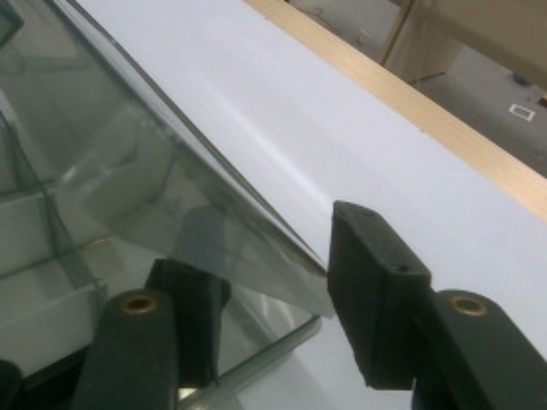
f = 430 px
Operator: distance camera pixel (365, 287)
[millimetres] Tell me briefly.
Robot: 82 millimeters or so.
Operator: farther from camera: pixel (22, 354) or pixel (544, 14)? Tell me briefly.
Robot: The more distant is pixel (544, 14).
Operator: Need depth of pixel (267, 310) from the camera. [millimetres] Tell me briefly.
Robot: I'd say 194 millimeters.
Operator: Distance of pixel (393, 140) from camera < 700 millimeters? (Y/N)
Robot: Y.
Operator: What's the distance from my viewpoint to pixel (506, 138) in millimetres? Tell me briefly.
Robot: Close to 1753 millimeters.
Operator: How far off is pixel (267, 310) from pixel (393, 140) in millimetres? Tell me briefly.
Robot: Around 188 millimeters, point to point.
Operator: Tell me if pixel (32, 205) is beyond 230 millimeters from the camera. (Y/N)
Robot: N.
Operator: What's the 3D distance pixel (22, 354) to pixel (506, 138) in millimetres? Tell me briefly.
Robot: It's about 1926 millimeters.
